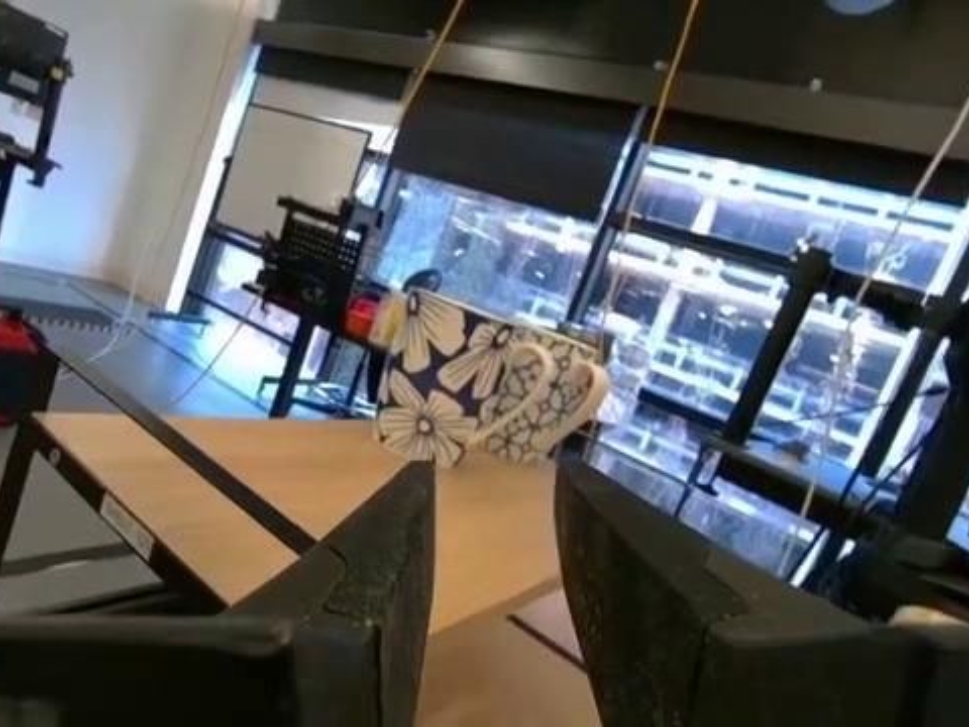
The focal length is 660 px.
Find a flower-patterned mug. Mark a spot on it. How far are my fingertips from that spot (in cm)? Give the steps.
Where the fingertips would meet: at (492, 484), depth ≈ 11.0 cm
Flower-patterned mug: at (455, 350), depth ≈ 41.2 cm
Ahead = object depth - fingertip depth = 41.2 - 11.0 = 30.2 cm
Right of the fingertips ≈ 0.4 cm
Down from the fingertips ≈ -3.1 cm
Straight-line distance = sqrt(ahead^2 + right^2 + down^2) = sqrt(30.2^2 + 0.4^2 + (-3.1)^2) = 30.4 cm
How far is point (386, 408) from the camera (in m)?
0.439
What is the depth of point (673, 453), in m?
3.307
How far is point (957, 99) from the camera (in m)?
2.646
